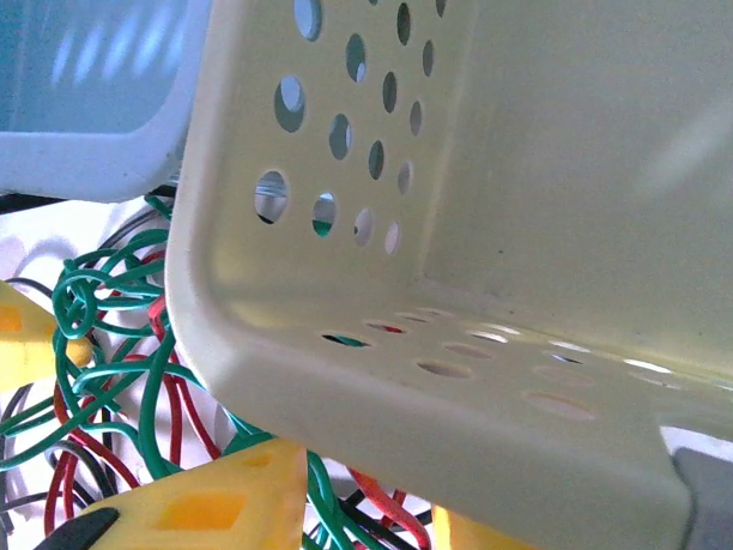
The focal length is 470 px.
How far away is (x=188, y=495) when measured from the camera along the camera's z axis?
6.9cm

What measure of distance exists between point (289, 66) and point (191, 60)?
0.014 meters

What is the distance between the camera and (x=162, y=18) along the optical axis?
0.182 m

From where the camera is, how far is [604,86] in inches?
4.59

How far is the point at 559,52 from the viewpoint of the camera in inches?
4.77

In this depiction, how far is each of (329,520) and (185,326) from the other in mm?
87

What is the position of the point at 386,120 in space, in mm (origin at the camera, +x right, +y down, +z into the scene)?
(4, -33, 100)

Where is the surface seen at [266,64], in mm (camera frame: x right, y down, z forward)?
(-14, -29, 66)

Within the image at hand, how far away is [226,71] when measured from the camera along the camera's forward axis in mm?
62

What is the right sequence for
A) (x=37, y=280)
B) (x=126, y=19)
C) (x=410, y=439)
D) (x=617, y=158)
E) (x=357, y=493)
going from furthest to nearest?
(x=37, y=280), (x=126, y=19), (x=357, y=493), (x=617, y=158), (x=410, y=439)

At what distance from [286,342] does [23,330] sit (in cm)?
13.8

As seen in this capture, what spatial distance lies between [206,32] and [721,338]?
0.395ft

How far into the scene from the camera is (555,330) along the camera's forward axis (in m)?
0.120

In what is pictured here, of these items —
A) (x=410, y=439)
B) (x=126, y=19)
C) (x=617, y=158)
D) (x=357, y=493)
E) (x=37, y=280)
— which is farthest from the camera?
(x=37, y=280)

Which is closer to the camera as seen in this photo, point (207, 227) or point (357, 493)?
point (207, 227)

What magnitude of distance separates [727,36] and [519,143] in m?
0.049

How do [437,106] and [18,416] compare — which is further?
[18,416]

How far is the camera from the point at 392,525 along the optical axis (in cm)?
12.9

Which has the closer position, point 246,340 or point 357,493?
point 246,340

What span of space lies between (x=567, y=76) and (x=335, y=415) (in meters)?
0.109

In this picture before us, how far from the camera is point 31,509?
0.203m

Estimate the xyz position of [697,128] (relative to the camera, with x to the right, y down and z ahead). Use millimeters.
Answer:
(76, -34, 108)

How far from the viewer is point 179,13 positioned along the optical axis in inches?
7.01
